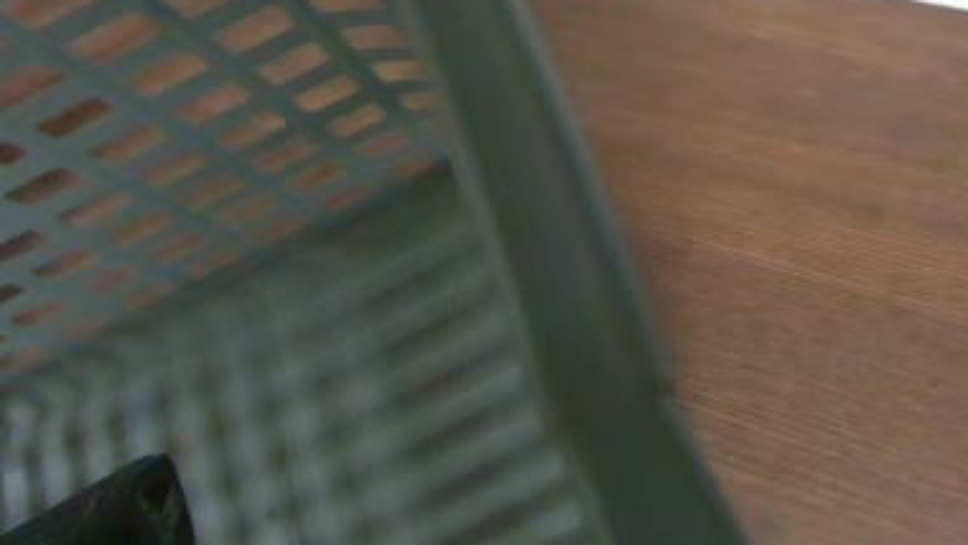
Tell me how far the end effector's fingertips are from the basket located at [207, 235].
0.339 meters
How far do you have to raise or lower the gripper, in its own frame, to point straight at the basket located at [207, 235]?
0.103 meters down
